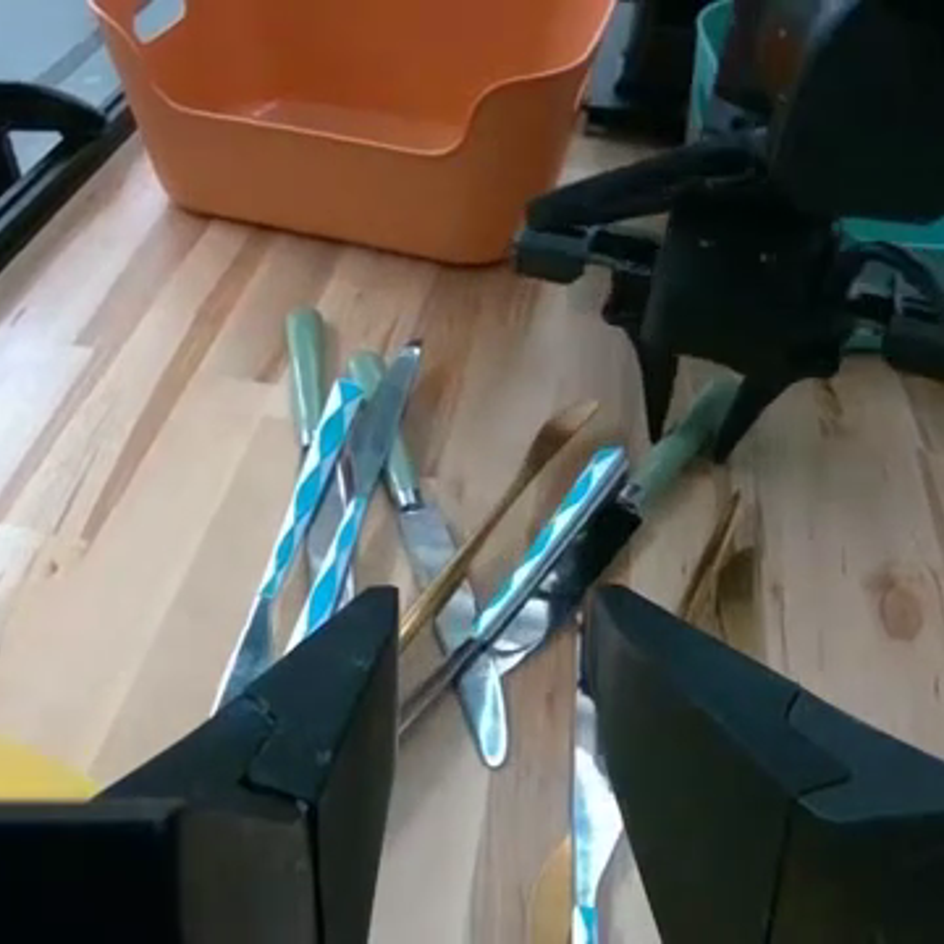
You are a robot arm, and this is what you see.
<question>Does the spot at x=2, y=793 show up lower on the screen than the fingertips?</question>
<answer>Yes</answer>
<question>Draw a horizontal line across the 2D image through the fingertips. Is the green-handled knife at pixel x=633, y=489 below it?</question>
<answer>No</answer>
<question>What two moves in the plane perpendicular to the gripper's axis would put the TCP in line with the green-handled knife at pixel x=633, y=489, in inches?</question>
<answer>Right by 3.2 inches / down by 3.1 inches</answer>
